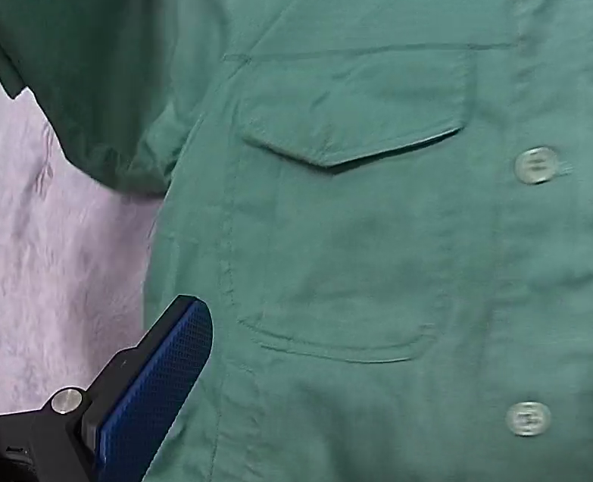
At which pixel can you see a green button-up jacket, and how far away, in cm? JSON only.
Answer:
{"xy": [539, 136], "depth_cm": 18.1}

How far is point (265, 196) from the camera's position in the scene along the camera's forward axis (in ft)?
0.871

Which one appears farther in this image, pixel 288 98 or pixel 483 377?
pixel 288 98

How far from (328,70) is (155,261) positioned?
163 millimetres

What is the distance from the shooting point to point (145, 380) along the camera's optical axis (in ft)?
0.291

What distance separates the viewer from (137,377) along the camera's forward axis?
0.088 m

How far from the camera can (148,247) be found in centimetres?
34.2

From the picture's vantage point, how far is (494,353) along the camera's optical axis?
0.595 ft

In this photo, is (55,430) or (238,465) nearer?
(55,430)

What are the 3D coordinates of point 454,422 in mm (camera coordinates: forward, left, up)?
(183, -63, -80)

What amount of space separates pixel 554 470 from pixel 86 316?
0.373 m

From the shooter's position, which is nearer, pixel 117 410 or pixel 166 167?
pixel 117 410

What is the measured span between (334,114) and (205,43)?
125 mm

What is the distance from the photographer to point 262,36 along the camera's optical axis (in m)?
0.270

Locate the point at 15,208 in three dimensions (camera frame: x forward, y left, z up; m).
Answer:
(0.515, 0.361, 0.025)

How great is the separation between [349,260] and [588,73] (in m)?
0.145

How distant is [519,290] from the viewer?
0.179 m

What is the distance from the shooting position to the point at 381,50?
0.229 m
